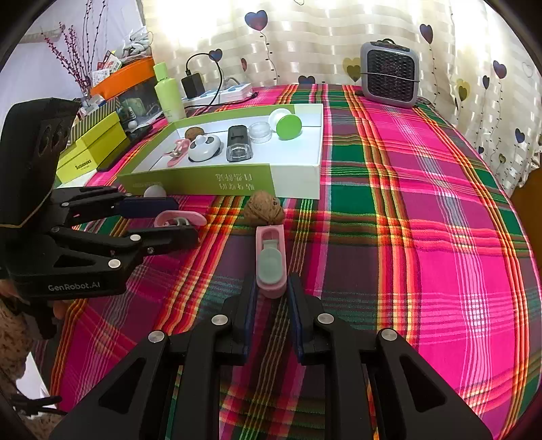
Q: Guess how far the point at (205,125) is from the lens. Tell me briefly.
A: Seen from the camera, the point at (205,125) lies at a depth of 0.286m.
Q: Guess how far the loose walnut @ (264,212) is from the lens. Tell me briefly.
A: Seen from the camera, the loose walnut @ (264,212) lies at a depth of 0.141m.
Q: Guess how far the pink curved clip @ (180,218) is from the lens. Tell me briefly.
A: Seen from the camera, the pink curved clip @ (180,218) lies at a depth of 0.165m.
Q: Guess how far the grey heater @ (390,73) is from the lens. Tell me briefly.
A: Seen from the camera, the grey heater @ (390,73) lies at a depth of 0.256m.
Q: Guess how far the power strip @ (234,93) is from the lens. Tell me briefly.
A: Seen from the camera, the power strip @ (234,93) lies at a depth of 0.403m.
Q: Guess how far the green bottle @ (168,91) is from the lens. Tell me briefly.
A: Seen from the camera, the green bottle @ (168,91) lies at a depth of 0.333m.
